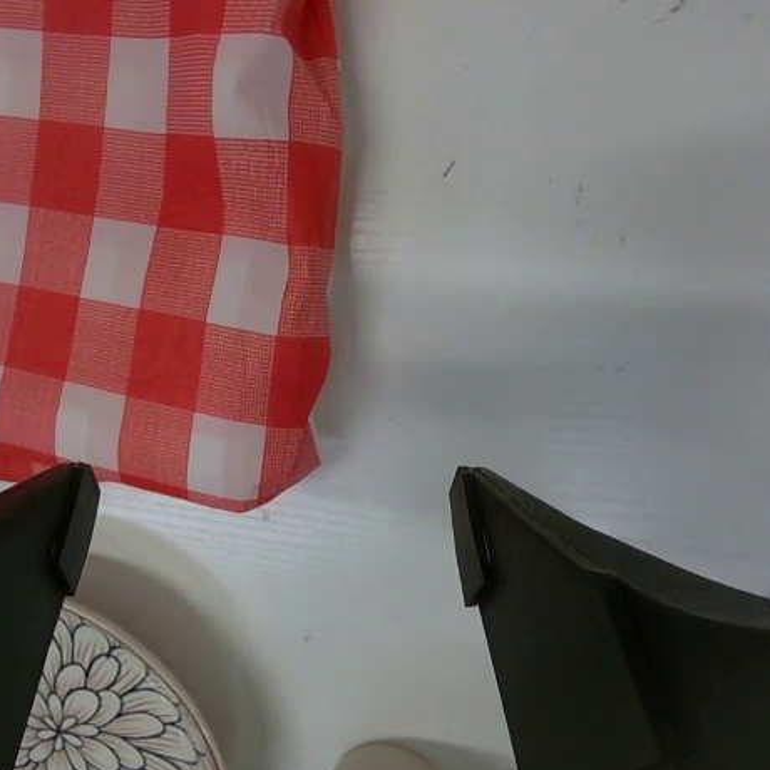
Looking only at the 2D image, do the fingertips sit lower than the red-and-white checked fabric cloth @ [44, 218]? Yes
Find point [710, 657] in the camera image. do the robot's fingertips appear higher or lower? Higher
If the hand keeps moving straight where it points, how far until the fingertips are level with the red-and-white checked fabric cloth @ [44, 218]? About 13.9cm
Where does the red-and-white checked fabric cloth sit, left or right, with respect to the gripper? Left
